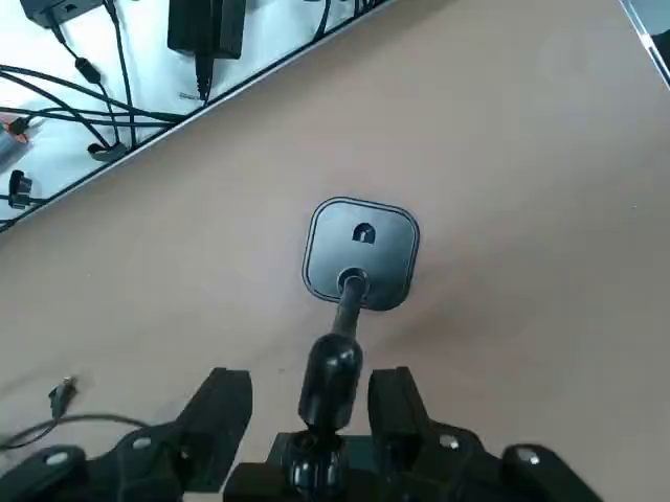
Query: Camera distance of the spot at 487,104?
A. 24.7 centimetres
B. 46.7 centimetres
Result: B
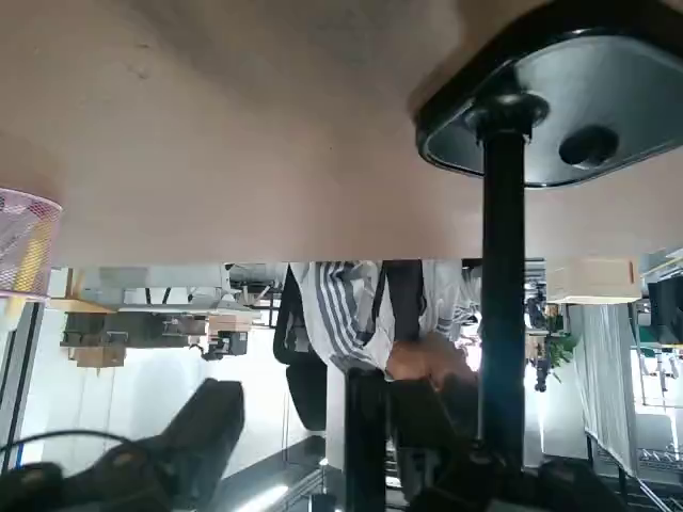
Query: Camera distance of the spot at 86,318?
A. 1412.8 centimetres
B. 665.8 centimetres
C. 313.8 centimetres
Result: C
